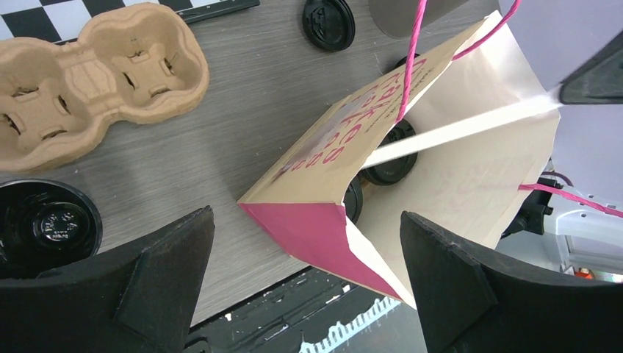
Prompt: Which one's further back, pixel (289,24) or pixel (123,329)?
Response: Pixel (289,24).

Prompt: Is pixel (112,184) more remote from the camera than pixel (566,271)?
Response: No.

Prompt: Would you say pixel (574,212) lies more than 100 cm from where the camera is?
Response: No.

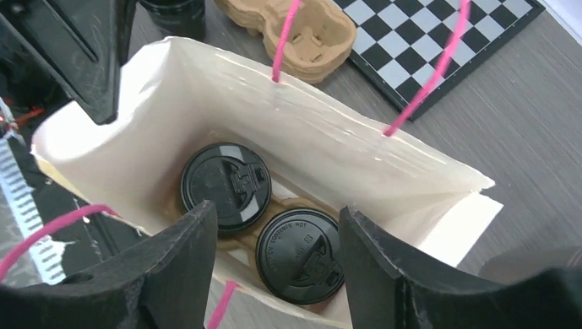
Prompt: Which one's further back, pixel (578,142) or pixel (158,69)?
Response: Pixel (578,142).

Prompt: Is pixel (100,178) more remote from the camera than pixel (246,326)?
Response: No.

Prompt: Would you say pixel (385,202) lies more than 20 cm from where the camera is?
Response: Yes.

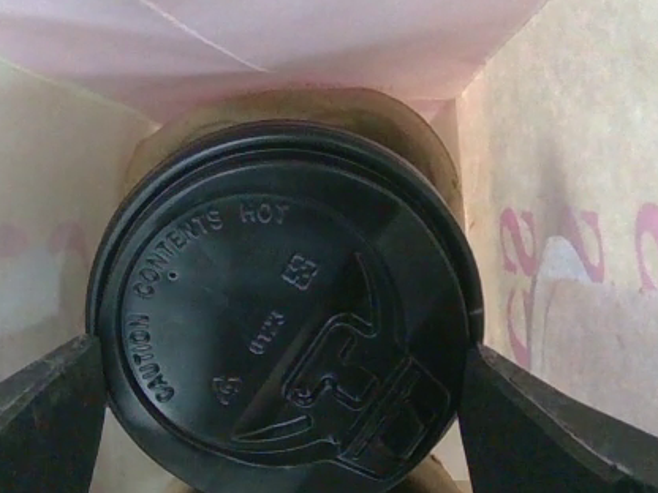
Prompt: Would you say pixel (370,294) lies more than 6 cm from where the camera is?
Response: Yes.

